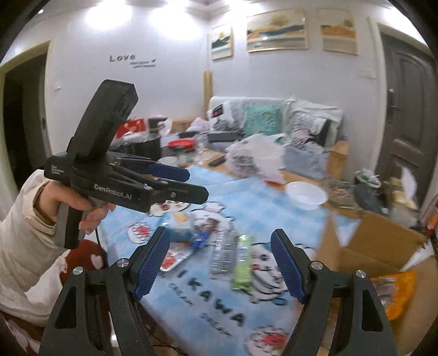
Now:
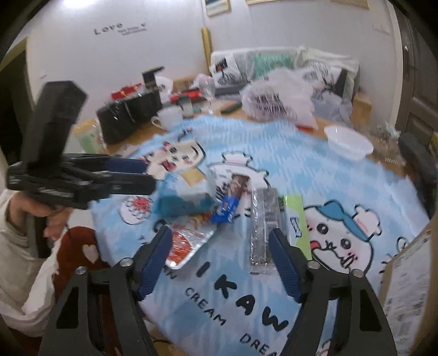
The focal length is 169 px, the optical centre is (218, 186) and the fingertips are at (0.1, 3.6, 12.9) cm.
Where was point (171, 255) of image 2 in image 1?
[163, 263]
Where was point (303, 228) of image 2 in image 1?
[248, 256]
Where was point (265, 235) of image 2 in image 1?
[223, 257]
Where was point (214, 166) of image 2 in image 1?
[196, 211]
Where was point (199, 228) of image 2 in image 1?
[182, 250]
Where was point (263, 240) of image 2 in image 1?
[221, 260]
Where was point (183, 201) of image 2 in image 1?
[173, 232]
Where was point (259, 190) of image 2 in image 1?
[225, 230]
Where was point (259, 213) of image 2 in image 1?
[222, 244]
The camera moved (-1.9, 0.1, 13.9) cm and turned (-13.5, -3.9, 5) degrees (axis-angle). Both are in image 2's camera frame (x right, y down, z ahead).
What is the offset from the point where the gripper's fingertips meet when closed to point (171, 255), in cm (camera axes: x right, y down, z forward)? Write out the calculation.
In image 1: (163, 263)
Lens distortion: too large to triangulate
Estimated depth ~ 18.9 cm
Right of the camera ~ -5.7 cm
Down from the camera ~ 8.3 cm
From the fingertips = (right, down, depth) - fingertips = (-5.7, 8.3, 18.9) - (0.1, 3.6, 12.9) = (-5.8, 4.7, 6.0) cm
Would closing now pinch that exact spot? no
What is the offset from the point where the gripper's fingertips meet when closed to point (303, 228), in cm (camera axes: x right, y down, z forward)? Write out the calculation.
In image 1: (248, 256)
Lens distortion: too large to triangulate
Estimated depth ~ 19.3 cm
Right of the camera ~ 11.0 cm
Down from the camera ~ 5.3 cm
From the fingertips = (right, down, depth) - fingertips = (11.0, 5.3, 19.3) - (0.1, 3.6, 12.9) = (10.9, 1.7, 6.4) cm
Would closing now pinch that exact spot? no
